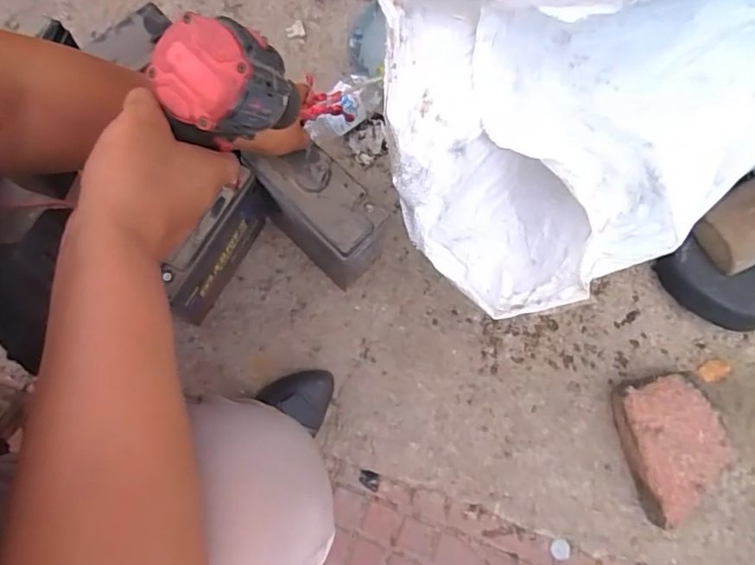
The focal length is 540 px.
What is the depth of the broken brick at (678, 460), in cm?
66.4
